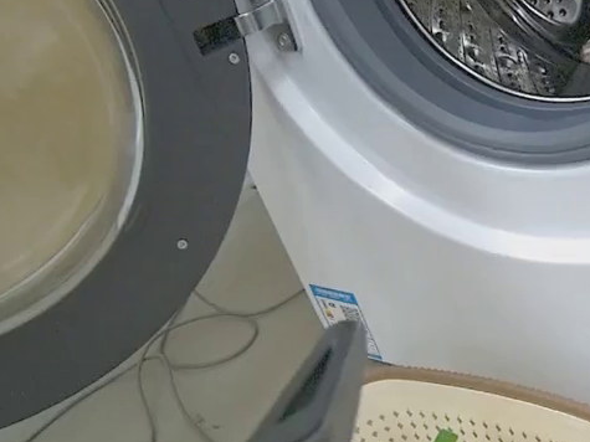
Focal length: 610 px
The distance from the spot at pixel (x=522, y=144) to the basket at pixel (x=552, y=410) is 21.3 centimetres.
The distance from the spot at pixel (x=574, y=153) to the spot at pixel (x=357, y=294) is 31.7 centimetres.
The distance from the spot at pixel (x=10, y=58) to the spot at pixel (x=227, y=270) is 71.1 centimetres.
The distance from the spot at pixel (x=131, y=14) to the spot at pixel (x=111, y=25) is 1.6 centimetres.
